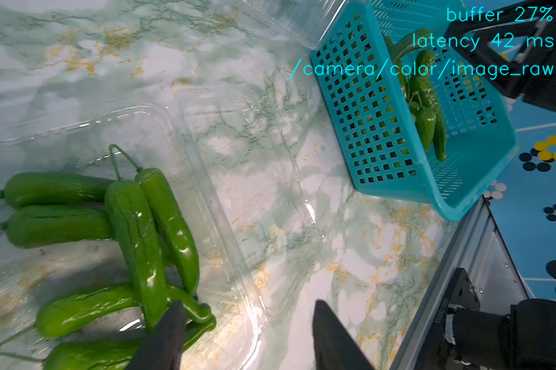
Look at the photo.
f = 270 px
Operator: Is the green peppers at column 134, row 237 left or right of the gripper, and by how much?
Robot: left 6.7 cm
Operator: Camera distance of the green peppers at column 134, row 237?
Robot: 16.3 cm
